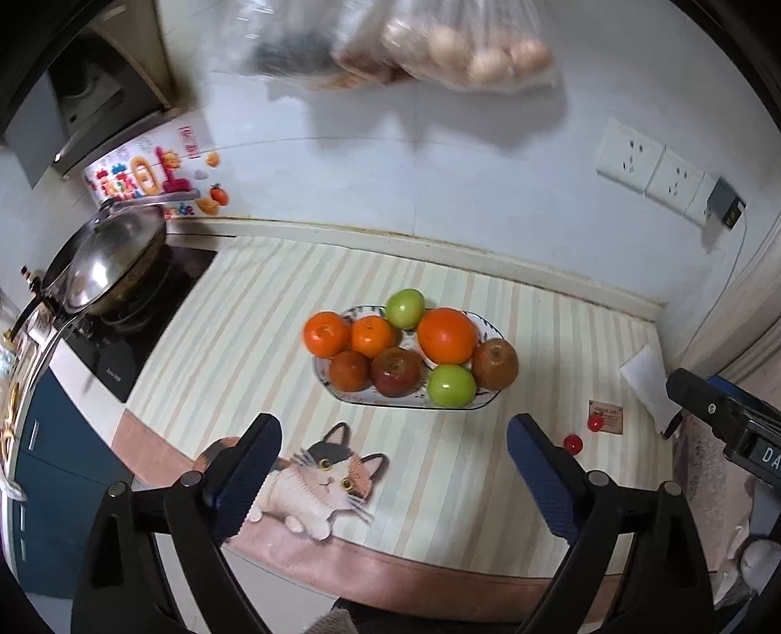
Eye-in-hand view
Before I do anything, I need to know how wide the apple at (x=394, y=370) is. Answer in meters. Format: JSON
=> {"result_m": 0.064}
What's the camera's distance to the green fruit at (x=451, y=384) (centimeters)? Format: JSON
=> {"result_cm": 34.9}
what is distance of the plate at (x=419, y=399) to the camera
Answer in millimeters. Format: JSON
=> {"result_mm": 389}
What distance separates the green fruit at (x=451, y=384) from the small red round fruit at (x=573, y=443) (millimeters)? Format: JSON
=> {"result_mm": 202}
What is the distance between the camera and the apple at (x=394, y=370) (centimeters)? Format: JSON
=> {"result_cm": 36.4}
